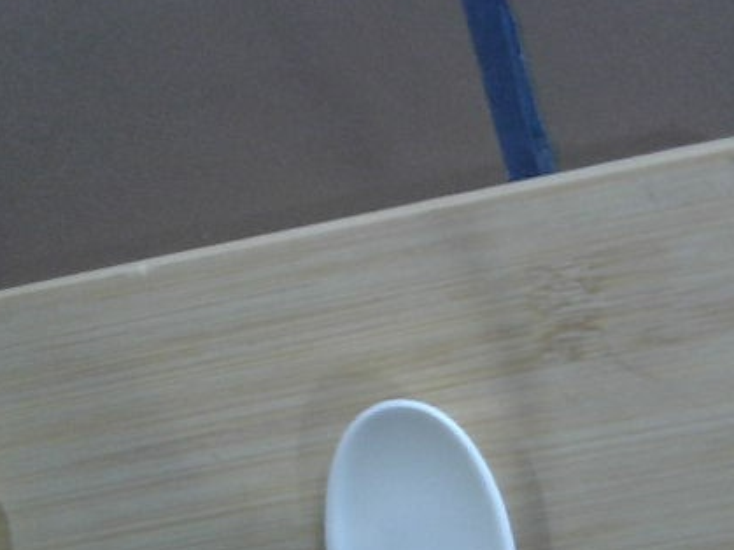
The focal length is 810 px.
The range from the camera to the spot at pixel [162, 326] is 15.9 centimeters.
Seen from the camera, the spot at pixel [286, 130] lies at a depth of 17.3 centimeters.
Measured from the camera, the spot at pixel [209, 128] is 17.5 centimeters away.
Of the spot at pixel [116, 204] and the spot at pixel [484, 207], the camera is farther from the spot at pixel [116, 204].
The estimated distance from the spot at pixel [209, 128] to the spot at pixel [176, 428] is 6.3 centimeters.
A string stretched from the spot at pixel [116, 204] to the spot at pixel [286, 130] would measure 4.0 centimeters.
In camera coordinates, the spot at pixel [176, 428] has a depth of 15.9 centimeters.
From the spot at pixel [410, 396] to the spot at pixel [162, 326] it is 5.0 centimeters.
